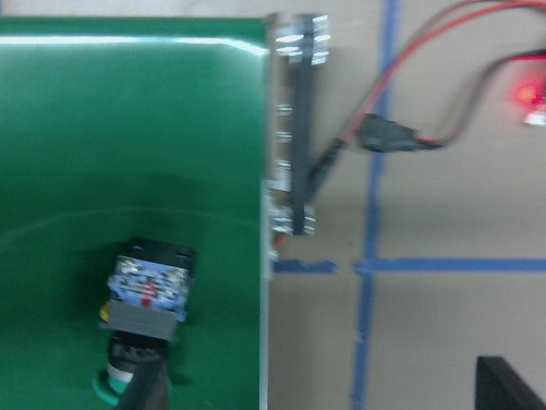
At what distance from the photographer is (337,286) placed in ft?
1.147

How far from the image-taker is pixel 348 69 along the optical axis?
31.5 centimetres

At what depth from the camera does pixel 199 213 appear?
0.260 metres

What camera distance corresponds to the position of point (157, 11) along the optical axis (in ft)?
0.989

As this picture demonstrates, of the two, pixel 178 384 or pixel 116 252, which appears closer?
pixel 116 252

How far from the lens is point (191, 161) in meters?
0.253

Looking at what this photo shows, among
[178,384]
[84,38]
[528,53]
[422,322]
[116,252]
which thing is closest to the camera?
[84,38]

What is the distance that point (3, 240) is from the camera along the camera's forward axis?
25.7 cm

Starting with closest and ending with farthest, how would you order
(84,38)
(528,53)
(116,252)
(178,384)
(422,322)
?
1. (84,38)
2. (116,252)
3. (178,384)
4. (528,53)
5. (422,322)

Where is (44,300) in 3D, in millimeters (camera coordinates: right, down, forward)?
(-120, 50, 267)

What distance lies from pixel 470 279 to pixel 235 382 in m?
0.178

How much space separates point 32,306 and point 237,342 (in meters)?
0.109

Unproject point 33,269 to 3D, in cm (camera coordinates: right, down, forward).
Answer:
(-12.3, 3.3, 26.2)

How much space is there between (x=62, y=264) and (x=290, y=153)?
0.131 meters

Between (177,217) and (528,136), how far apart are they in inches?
9.18

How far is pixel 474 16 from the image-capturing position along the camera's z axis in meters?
0.309

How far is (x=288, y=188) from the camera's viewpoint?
0.919 ft

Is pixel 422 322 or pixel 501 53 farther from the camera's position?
pixel 422 322

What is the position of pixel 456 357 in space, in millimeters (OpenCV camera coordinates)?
(132, 110, 367)

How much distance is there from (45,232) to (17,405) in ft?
0.331

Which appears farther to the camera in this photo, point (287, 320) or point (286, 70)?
point (287, 320)

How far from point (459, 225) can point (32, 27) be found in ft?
0.918

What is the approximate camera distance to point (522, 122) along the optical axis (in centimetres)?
32.7
